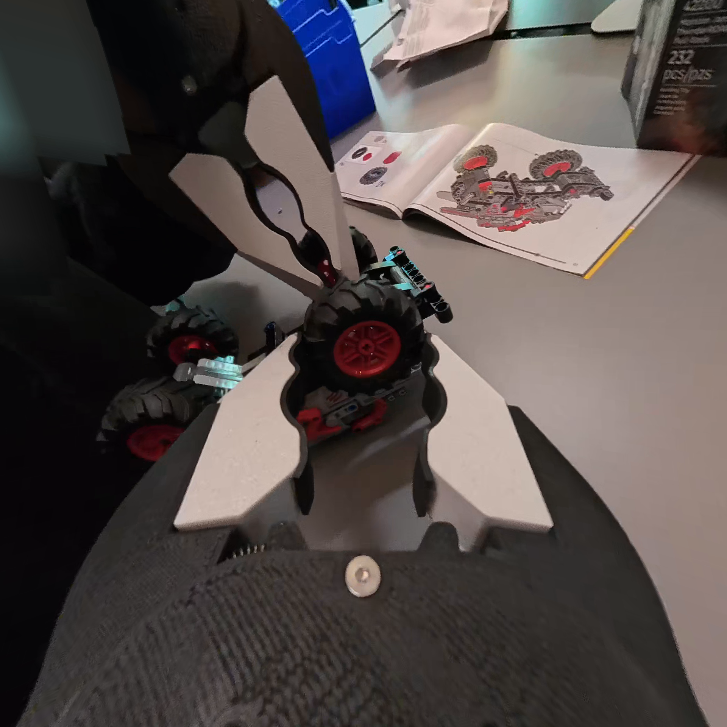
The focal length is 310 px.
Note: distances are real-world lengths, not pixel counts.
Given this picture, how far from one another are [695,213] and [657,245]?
3.1cm

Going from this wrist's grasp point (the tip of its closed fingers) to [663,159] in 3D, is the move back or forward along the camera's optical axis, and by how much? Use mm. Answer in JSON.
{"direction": "forward", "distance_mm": 75}

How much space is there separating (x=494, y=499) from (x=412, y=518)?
137 millimetres

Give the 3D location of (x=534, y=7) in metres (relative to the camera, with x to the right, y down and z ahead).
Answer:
(0.237, -0.493, 0.423)

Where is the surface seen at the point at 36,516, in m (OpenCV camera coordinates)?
(-0.187, 0.088, 0.174)

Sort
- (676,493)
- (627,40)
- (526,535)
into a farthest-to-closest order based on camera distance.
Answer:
(627,40) > (676,493) > (526,535)

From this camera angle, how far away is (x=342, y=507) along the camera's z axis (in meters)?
0.207

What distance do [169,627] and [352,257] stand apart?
5.93 inches

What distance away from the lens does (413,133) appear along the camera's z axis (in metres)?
0.394

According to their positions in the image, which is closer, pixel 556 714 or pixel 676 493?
pixel 556 714

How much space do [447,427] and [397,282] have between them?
4.11 inches

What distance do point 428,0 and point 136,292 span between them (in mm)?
577

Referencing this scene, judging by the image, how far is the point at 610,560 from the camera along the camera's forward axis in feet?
0.181

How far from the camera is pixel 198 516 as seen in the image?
0.062 m

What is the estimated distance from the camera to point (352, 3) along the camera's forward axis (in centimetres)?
230.1

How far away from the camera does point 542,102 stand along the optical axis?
12.59 inches

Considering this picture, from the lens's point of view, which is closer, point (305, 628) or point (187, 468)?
point (305, 628)

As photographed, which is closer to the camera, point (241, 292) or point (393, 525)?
point (393, 525)

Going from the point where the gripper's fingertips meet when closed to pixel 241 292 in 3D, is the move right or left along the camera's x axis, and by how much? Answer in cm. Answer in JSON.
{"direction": "left", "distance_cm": 15.9}

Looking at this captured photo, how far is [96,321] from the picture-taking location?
0.787ft

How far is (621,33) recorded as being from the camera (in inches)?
12.47

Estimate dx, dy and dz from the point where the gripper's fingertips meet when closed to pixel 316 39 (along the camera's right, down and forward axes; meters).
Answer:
(-0.083, -0.565, 0.392)

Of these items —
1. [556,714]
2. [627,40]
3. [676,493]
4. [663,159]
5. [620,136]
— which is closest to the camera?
[556,714]

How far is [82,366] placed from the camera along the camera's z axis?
0.217 m

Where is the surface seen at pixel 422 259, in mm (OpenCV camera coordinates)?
(55, -98, 287)

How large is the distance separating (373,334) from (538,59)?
0.459 m

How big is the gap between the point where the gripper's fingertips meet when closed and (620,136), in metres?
0.295
